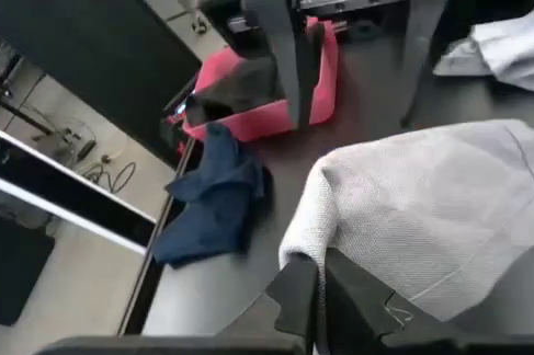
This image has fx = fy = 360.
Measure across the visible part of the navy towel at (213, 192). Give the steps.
Real size ~ 19.2 cm
Endpoints: (187, 259), (235, 141)
Apparent size = sqrt((235 - 187)**2 + (259 - 141)**2) = 127 px
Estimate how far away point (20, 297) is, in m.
2.256
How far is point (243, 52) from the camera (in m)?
0.266
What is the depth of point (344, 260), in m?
0.095
